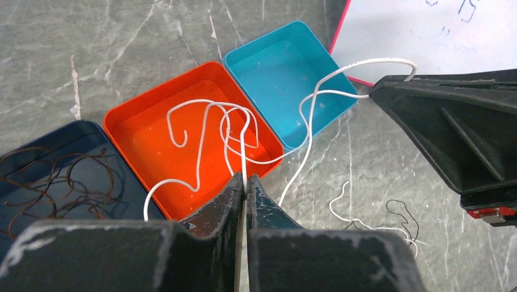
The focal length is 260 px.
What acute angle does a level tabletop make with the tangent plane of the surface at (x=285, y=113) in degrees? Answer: 1
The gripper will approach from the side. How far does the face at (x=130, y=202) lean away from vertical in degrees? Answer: 90
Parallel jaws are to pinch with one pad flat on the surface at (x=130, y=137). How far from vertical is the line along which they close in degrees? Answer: 2
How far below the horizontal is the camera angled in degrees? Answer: 65
